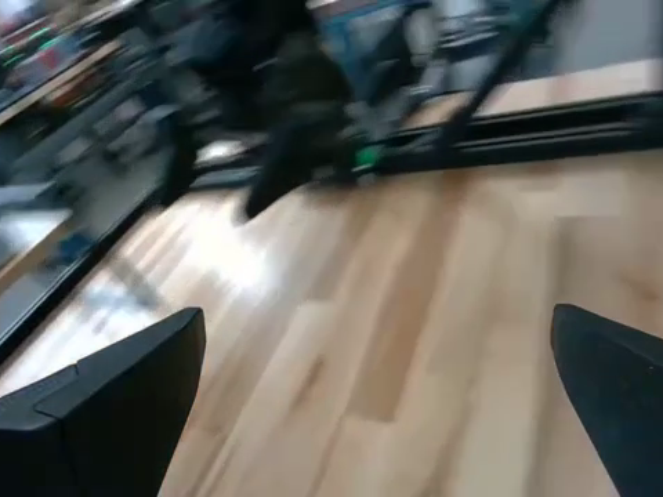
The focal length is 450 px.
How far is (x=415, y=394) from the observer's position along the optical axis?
0.329 meters

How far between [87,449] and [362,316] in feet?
1.146

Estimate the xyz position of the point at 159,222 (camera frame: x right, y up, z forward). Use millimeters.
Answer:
(-282, 42, 735)

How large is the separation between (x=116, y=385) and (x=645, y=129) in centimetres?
49.6

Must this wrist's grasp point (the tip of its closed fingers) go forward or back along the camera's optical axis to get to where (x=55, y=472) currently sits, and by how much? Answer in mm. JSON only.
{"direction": "back", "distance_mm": 50}

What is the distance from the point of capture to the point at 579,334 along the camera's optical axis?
93mm

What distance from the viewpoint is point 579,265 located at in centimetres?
35.6

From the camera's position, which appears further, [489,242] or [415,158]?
[415,158]

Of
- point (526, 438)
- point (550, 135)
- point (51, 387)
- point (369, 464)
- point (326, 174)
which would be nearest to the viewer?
point (51, 387)

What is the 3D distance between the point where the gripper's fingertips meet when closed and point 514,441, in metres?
0.222

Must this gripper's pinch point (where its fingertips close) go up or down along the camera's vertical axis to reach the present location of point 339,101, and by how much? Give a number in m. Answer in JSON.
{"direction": "up", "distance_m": 0.129}

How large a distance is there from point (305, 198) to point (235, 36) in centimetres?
29.3

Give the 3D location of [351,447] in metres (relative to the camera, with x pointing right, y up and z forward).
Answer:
(0.014, -0.142, 0.317)

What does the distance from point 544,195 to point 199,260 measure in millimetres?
420

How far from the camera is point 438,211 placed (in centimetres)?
47.8

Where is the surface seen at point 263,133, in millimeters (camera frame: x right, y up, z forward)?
(-56, 95, 369)

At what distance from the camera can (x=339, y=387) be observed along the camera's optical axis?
359 mm

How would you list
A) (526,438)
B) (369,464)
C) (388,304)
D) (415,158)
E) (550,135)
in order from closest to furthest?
(526,438) → (369,464) → (388,304) → (550,135) → (415,158)

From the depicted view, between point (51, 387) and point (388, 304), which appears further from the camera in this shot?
point (388, 304)

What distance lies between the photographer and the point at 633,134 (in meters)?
0.421

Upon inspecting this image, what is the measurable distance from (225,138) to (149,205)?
42.6 cm

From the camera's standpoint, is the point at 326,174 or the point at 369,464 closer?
the point at 369,464

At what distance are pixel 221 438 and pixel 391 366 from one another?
15.3 centimetres

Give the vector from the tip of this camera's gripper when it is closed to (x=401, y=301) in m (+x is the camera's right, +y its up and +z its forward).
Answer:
(0.052, -0.028, 0.294)

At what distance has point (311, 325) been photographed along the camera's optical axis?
0.425 metres

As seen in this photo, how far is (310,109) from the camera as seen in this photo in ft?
1.075

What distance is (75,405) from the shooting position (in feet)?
0.206
